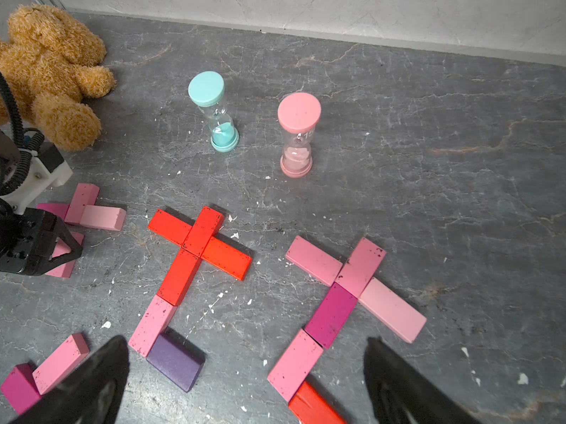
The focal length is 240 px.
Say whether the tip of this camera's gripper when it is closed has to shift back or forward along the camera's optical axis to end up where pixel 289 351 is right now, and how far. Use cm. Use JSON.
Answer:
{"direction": "forward", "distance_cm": 16.1}

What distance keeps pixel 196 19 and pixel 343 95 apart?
363 millimetres

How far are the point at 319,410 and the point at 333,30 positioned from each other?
520 millimetres

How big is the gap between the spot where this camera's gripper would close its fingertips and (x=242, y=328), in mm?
197

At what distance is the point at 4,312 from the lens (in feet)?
0.917

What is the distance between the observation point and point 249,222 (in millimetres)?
316

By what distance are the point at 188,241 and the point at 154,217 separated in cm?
6.4

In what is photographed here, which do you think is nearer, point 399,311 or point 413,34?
point 399,311

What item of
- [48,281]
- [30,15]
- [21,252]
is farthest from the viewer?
[30,15]

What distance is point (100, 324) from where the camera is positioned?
0.901 ft

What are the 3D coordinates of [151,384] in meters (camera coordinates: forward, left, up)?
(0.254, 0.152, -0.185)

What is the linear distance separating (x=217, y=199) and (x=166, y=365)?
0.646 feet

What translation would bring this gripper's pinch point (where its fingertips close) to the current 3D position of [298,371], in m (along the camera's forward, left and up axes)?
(0.155, -0.027, -0.103)

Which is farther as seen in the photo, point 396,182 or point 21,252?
point 396,182

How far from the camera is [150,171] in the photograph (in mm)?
347

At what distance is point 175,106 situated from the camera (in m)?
0.388

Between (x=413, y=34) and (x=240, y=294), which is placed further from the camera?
(x=413, y=34)

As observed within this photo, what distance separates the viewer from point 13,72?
0.323 meters

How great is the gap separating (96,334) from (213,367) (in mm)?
159

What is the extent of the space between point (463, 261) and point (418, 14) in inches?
13.62

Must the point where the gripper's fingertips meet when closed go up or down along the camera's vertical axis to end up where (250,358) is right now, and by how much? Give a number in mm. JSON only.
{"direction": "down", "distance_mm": 102}

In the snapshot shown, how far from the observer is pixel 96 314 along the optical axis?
0.914 feet

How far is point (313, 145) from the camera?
351 mm

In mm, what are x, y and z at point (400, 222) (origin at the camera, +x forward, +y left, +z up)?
(311, -138, -12)

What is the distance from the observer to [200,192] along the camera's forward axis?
333 mm

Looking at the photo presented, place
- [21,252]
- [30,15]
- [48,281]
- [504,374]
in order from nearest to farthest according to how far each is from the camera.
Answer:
[21,252] → [504,374] → [48,281] → [30,15]

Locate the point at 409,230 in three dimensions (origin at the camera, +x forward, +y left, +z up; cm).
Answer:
(30.8, -14.7, -2.0)
